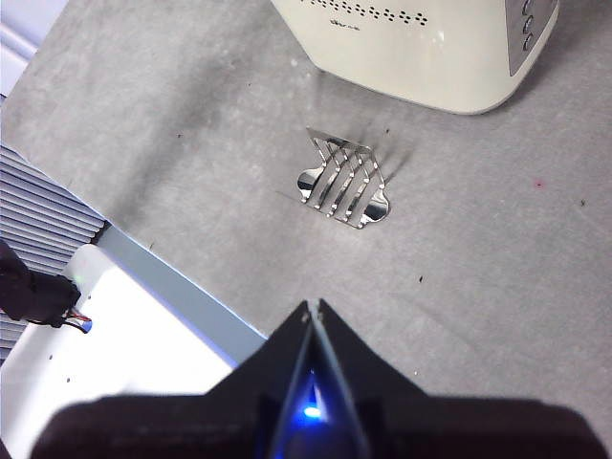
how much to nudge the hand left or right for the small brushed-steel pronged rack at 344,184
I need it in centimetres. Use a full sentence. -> The left/right displacement of the small brushed-steel pronged rack at 344,184 relative to the tool tip is 3.4 cm right.
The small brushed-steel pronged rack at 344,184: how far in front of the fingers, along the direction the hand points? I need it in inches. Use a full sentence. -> The axial distance from the jaws to the small brushed-steel pronged rack at 344,184 is 13.8 in.
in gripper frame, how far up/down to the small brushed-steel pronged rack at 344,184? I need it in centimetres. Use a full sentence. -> The gripper's vertical error to the small brushed-steel pronged rack at 344,184, expressed in its own frame, is 5.3 cm down.
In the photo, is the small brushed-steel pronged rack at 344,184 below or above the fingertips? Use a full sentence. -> In the photo, the small brushed-steel pronged rack at 344,184 is above the fingertips.
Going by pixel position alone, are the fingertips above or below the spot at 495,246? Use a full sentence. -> The fingertips appear below the spot at 495,246 in the shot.
